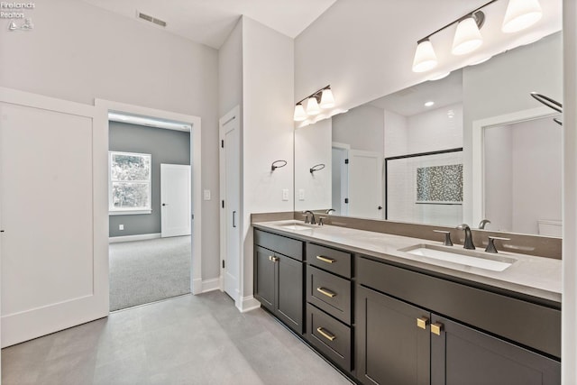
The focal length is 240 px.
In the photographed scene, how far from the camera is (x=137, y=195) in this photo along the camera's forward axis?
20.2ft

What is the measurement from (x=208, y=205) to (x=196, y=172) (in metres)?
0.44

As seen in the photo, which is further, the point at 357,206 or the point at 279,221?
the point at 279,221

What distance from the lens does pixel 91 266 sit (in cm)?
237

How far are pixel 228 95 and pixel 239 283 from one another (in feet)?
7.10

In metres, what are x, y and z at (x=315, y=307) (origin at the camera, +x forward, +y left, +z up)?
(1.80, -0.20, -0.85)

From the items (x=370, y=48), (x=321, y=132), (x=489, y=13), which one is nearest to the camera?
(x=489, y=13)

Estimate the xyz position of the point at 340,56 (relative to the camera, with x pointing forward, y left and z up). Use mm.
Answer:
(2348, -500, 1314)

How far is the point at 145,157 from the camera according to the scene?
617 cm

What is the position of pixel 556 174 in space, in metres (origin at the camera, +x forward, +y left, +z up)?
(1.19, -1.31, 0.09)

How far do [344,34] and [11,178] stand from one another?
3.14 metres

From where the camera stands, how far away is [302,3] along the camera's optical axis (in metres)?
2.38

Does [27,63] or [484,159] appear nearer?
[484,159]

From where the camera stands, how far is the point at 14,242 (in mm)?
2020

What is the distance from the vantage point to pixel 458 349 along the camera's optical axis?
103 cm

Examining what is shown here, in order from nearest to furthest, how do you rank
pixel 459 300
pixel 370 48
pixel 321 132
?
pixel 459 300, pixel 370 48, pixel 321 132

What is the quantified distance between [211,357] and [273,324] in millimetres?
644

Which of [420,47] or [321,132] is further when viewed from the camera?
[321,132]

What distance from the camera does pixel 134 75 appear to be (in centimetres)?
264

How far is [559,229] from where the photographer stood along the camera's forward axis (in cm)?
119

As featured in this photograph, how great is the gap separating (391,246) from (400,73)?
51.7 inches

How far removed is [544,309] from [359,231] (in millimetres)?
1347

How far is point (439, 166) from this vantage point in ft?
5.52
